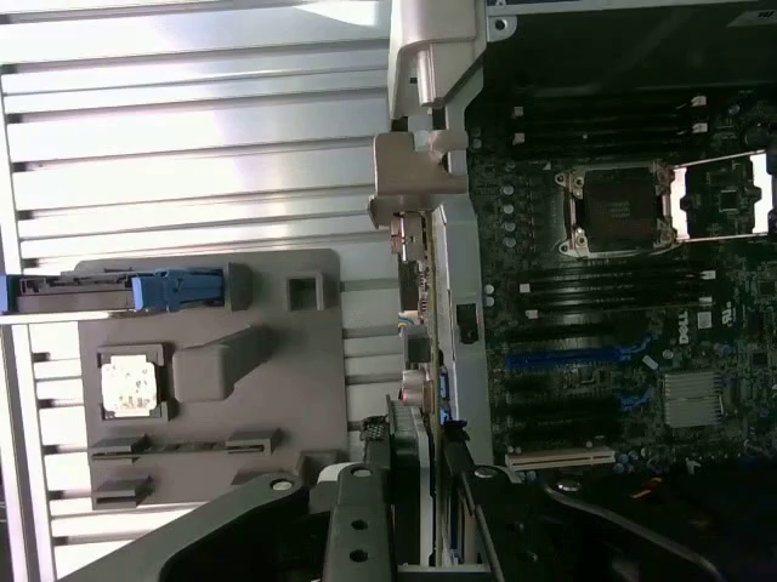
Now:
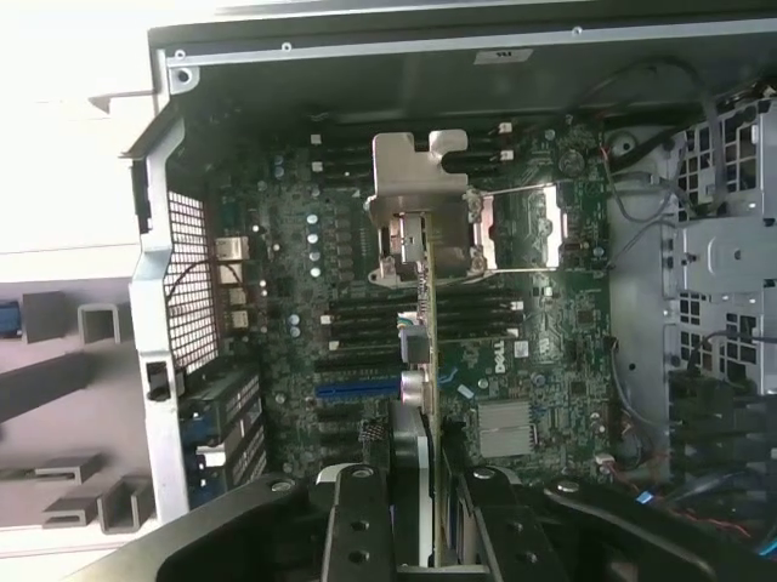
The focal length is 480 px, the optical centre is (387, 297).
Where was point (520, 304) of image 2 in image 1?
[712, 274]
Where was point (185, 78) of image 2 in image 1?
[501, 26]
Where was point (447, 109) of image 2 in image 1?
[642, 84]
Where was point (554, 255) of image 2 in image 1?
[762, 222]
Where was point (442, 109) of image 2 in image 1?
[637, 84]
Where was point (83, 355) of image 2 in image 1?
[264, 328]
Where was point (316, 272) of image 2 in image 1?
[510, 242]
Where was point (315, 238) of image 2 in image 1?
[511, 209]
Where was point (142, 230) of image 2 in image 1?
hidden
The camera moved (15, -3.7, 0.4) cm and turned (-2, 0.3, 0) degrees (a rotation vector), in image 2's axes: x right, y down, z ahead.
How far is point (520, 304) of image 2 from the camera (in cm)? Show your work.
Same point in image 1: (712, 274)
Lens distortion: small
Without the rotation = (712, 274) rotated by (2, -0.3, 0) degrees = (709, 257)
Shift in x = 709 - 520 = 189 px
Pixels from centre = 709 - 387 = 322 px
Depth = (focal length * move right - pixels from centre * move ahead) / shift = (480 * 15 - 322 * 0.4) / 189 = (7200 - 128.8) / 189 = 7071.2 / 189 = 37.4 cm
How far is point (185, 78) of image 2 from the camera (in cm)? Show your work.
Same point in image 1: (501, 26)
Lens distortion: small
Without the rotation = (501, 26) rotated by (2, -0.3, 0) degrees = (501, 4)
Shift in x = 501 - 185 = 316 px
Pixels from centre = 501 - 387 = 114 px
Depth = (focal length * move right - pixels from centre * move ahead) / shift = (480 * 15 - 114 * 0.4) / 316 = (7200 - 45.6) / 316 = 7154.4 / 316 = 22.6 cm
